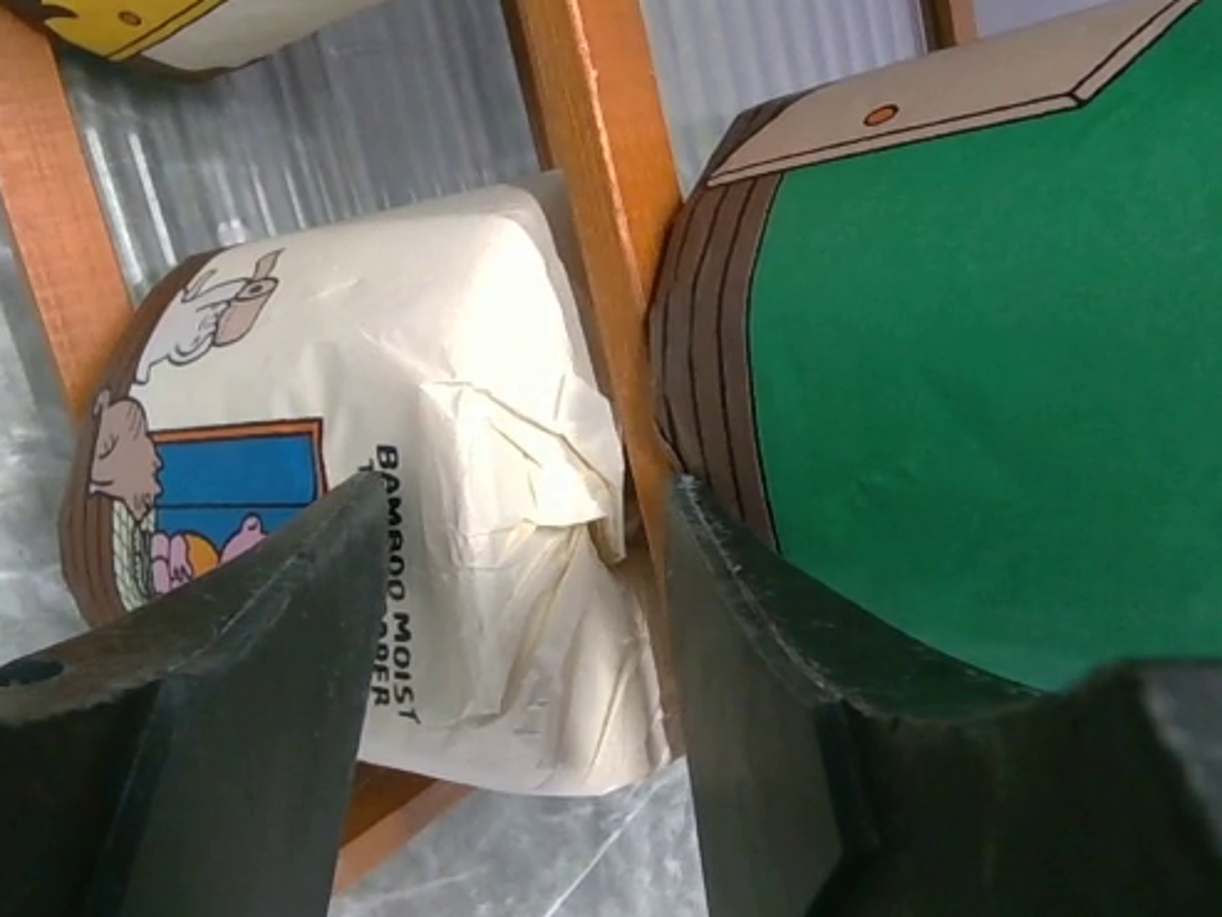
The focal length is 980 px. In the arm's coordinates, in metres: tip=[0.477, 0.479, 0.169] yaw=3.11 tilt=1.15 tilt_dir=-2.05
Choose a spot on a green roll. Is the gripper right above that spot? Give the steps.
Green roll: pixel (992, 306)
Where the gripper would land: (506, 496)
Offset right in the image ~ 0.011 m
Offset up in the image ~ 0.023 m
Image right, in the arm's axes = (cos(yaw), sin(yaw)) = (cos(3.11), sin(3.11)) = (-1.000, 0.032)
Image up, in the arm's axes = (-sin(yaw), cos(yaw)) = (-0.032, -1.000)
Move = offset right * image right + offset up * image up = 0.011 * (-1.000, 0.032) + 0.023 * (-0.032, -1.000) = (-0.012, -0.023) m
Target = tip + move = (0.477, 0.479) + (-0.012, -0.023) = (0.465, 0.456) m
Length of the move = sqrt((-0.012)**2 + (-0.023)**2) = 0.026 m
Lined up (within 0.02 m)? 0.026 >= 0.02, so no
